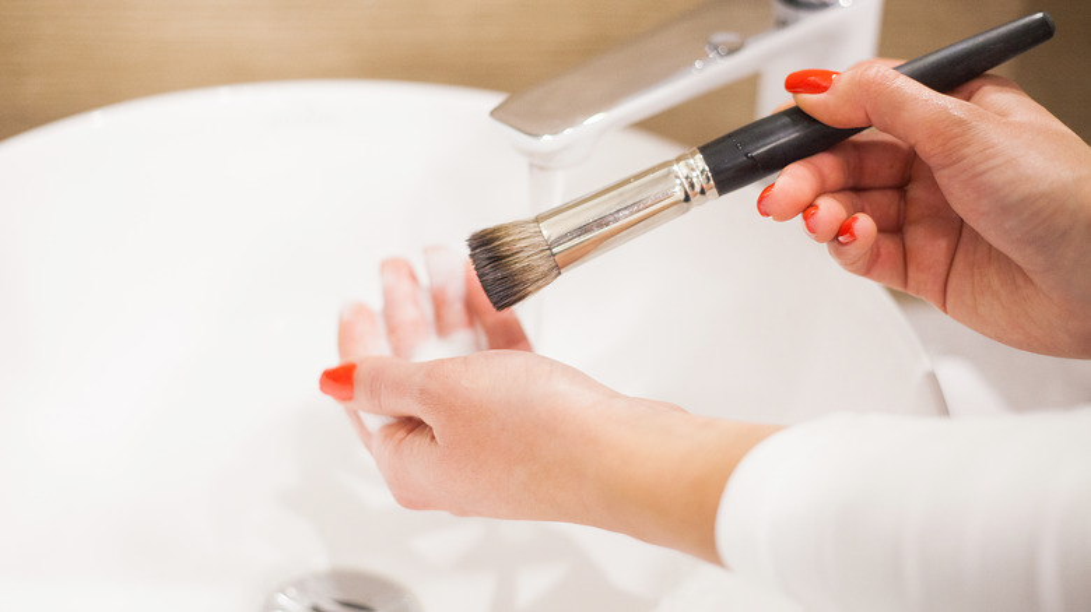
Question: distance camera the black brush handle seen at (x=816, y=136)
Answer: around 34.8 centimetres

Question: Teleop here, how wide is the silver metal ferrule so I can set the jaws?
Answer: around 1.5 centimetres

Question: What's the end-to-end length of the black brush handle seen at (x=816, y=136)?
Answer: around 10.2 centimetres

